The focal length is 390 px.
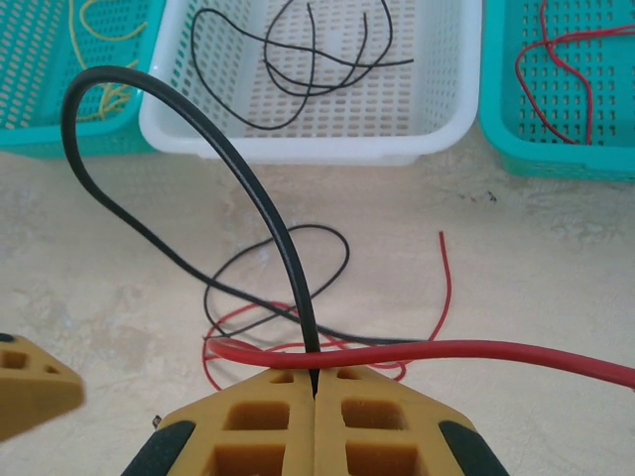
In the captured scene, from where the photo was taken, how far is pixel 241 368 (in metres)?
0.354

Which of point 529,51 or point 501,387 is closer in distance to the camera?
point 501,387

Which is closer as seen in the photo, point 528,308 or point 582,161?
point 582,161

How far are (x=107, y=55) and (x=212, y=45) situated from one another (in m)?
0.199

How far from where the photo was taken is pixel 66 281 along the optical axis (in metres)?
0.420

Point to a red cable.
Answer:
(476, 349)

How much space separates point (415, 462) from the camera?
0.197ft

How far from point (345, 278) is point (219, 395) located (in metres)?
0.287

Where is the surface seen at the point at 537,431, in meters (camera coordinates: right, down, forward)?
(0.168, 0.148, 0.293)

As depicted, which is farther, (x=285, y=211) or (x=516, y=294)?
(x=285, y=211)

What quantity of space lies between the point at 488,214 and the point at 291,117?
21.7 cm

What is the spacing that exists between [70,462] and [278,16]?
0.508m

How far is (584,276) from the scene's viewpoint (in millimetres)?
315

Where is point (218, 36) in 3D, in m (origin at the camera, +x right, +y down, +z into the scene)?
(-0.099, -0.205, 0.399)

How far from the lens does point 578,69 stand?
1.180ft

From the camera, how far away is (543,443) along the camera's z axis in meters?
0.290

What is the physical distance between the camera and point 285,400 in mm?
72

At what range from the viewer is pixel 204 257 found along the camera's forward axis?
393 mm

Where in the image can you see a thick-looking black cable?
[249,189]
